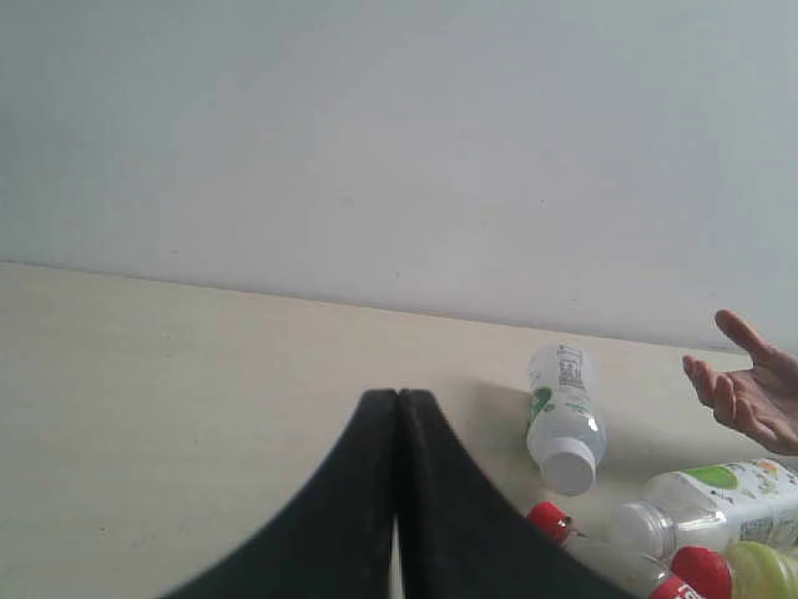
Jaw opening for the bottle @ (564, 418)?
I'd estimate 5.5 centimetres.
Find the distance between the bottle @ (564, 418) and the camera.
It's 46.9 centimetres away.
